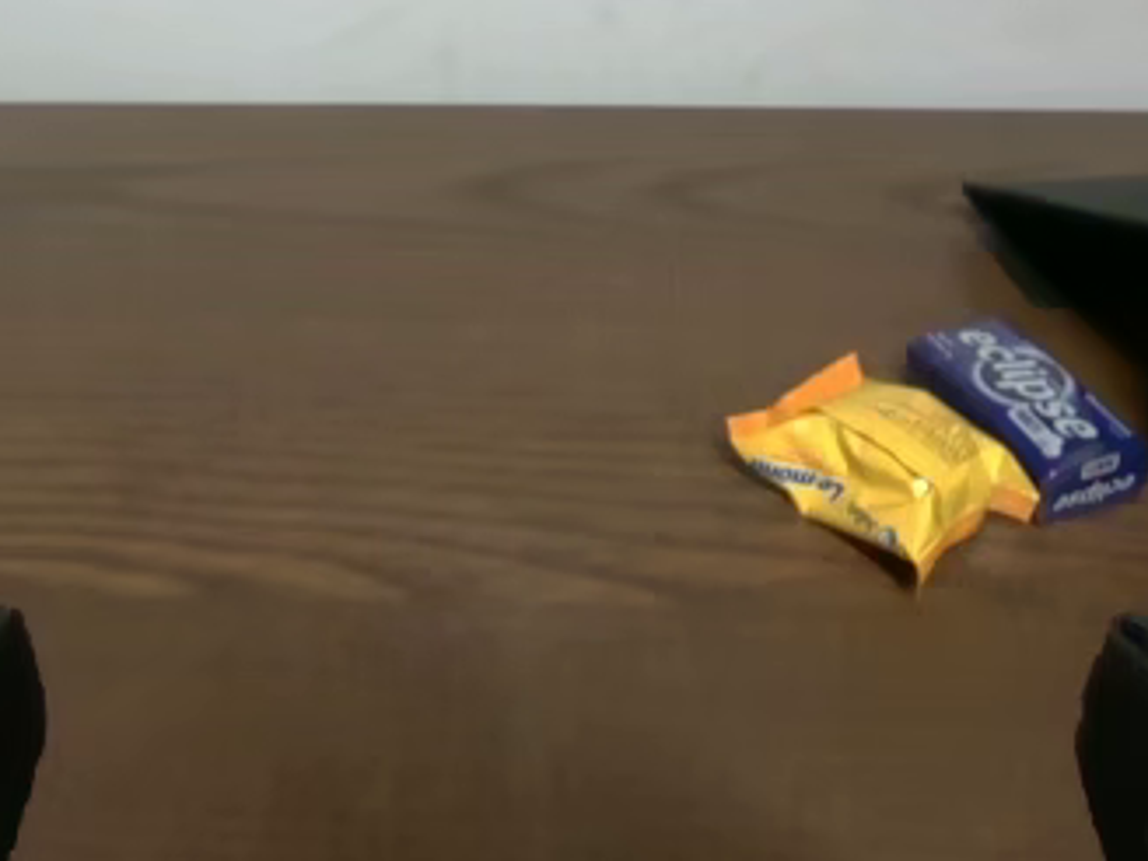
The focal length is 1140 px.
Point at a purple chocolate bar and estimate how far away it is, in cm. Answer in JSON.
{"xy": [988, 372], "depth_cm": 36.9}
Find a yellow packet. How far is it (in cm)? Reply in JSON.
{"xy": [887, 470], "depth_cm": 32.8}
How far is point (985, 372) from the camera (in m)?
0.369
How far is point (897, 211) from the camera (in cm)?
52.3
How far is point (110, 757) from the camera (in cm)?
27.6
